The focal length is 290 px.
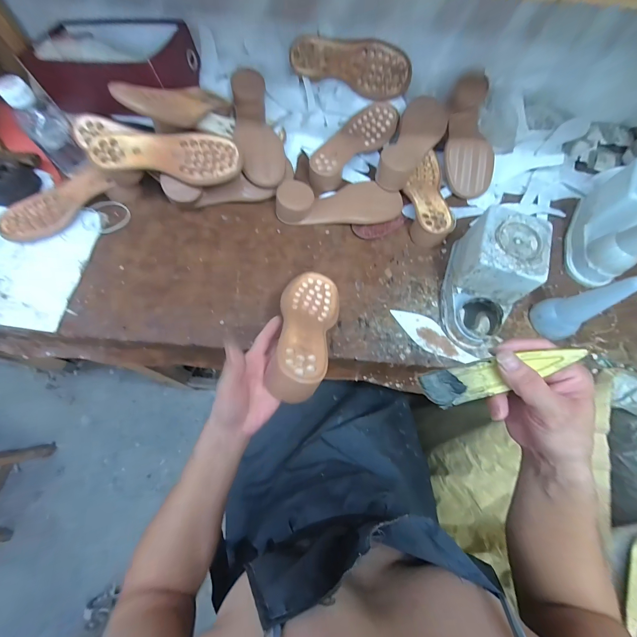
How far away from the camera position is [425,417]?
82.6 cm

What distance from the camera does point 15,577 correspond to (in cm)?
92.5

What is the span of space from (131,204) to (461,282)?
618 mm

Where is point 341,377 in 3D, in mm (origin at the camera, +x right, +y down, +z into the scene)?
(43, 111, 542)

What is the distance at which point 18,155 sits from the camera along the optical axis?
53.6cm

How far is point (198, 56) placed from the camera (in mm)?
574

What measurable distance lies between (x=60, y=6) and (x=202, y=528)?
96.2cm

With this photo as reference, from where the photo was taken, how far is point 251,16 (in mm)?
561

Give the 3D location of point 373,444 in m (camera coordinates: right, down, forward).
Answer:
(0.102, 0.234, 0.539)

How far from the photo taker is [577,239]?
0.536 m

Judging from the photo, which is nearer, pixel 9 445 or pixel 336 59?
pixel 336 59

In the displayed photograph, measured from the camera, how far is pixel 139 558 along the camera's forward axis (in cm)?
31.9

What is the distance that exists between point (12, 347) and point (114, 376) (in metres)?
0.595

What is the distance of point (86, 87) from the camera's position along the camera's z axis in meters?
0.559

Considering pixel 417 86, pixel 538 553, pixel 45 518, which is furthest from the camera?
pixel 45 518

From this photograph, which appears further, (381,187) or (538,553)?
(381,187)

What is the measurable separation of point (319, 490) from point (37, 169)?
77.9 centimetres

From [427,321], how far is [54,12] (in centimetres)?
94.1

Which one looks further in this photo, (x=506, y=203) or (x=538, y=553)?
(x=506, y=203)

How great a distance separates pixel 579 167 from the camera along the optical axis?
63.9cm

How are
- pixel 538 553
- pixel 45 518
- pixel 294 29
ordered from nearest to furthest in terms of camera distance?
pixel 538 553, pixel 294 29, pixel 45 518

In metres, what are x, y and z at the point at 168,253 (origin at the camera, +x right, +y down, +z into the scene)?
(-0.273, -0.118, 0.526)

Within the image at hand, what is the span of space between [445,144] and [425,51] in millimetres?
189
